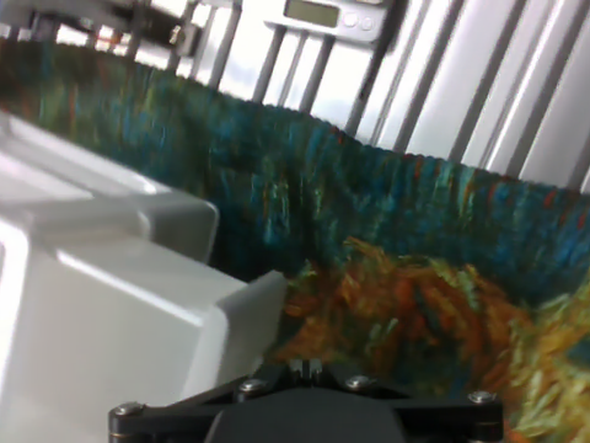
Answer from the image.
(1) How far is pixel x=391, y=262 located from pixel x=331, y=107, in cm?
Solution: ~12.4 cm
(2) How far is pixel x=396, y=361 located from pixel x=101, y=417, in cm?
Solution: ~21.2 cm
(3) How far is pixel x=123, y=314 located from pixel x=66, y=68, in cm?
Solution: ~29.6 cm
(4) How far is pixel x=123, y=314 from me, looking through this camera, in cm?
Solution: Its depth is about 27.2 cm.
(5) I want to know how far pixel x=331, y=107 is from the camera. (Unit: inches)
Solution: Estimated at 16.3 in.
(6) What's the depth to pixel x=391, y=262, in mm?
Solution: Around 405 mm.
